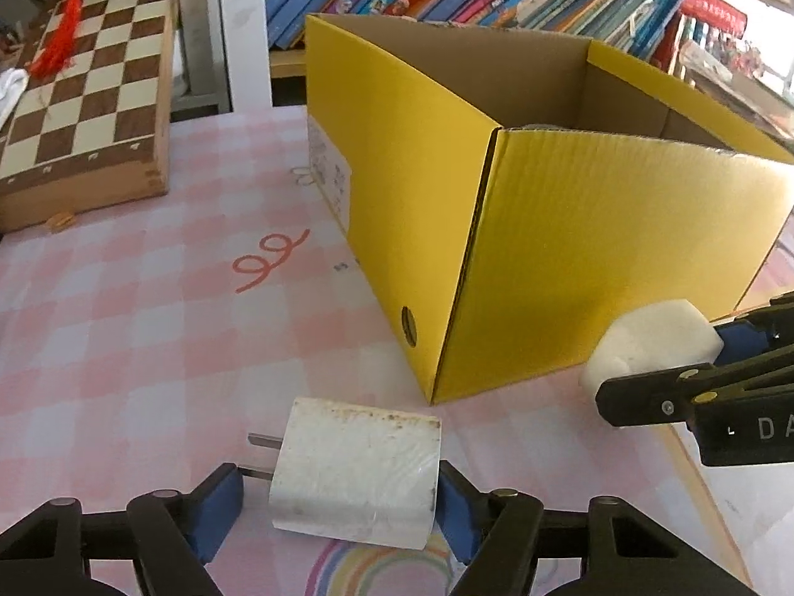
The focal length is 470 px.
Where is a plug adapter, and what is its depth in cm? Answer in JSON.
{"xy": [358, 480], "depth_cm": 13.1}
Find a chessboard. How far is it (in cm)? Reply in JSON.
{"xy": [85, 100], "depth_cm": 27.3}
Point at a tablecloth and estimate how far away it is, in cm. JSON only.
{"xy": [116, 325], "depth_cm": 22.1}
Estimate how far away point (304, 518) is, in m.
0.130
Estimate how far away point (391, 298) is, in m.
0.211
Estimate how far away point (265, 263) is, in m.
0.252
